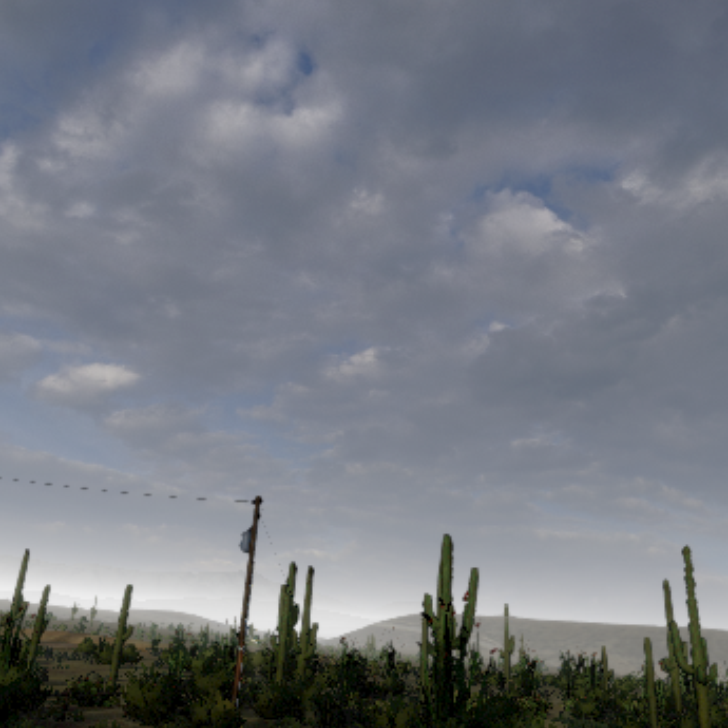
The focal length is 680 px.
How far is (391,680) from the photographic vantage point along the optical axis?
5164 cm

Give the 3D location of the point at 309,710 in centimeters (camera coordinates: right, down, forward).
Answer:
(-228, 1390, 2665)

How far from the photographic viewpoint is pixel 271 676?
55298 mm

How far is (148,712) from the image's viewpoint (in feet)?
72.3

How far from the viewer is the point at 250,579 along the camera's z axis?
79.0 feet

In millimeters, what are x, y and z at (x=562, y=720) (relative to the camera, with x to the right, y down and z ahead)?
(12041, 22356, 42533)

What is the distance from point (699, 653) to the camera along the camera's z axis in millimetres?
36216

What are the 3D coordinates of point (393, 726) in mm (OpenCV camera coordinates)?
(951, 13207, 24338)

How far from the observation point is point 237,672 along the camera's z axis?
75.3ft

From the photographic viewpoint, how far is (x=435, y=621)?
1032 inches

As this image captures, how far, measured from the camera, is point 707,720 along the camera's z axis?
35.2 metres

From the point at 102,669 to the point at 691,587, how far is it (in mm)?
47085

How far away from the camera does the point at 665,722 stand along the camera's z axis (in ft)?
135
